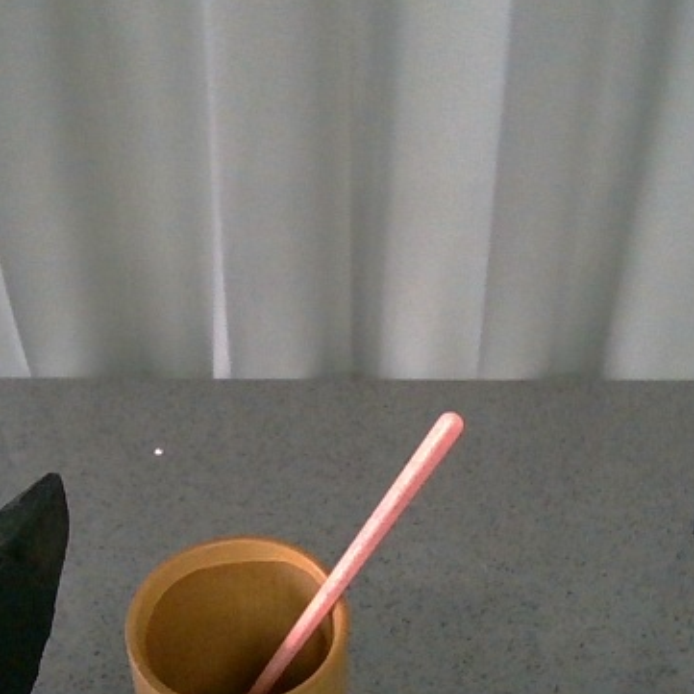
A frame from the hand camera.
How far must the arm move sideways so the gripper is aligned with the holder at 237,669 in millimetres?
left 37 millimetres
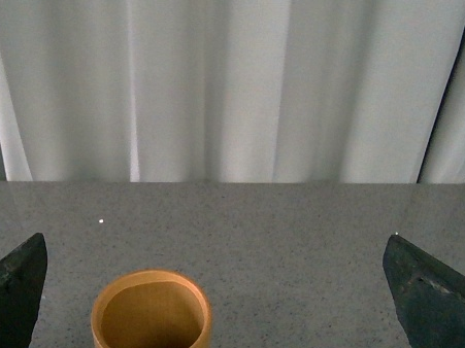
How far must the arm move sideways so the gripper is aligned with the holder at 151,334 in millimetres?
left 26 millimetres
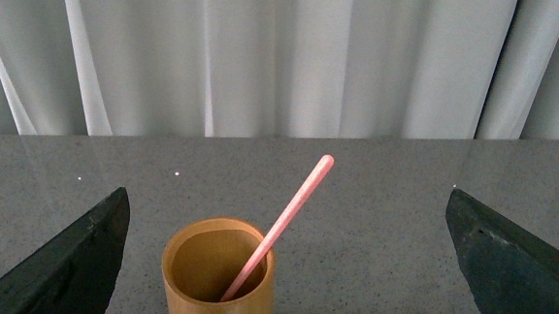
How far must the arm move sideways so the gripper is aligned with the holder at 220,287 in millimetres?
left 32 millimetres
